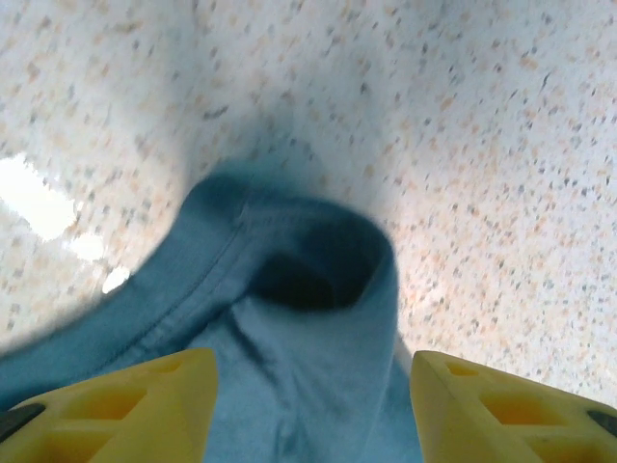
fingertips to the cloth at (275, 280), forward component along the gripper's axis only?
4.5 centimetres
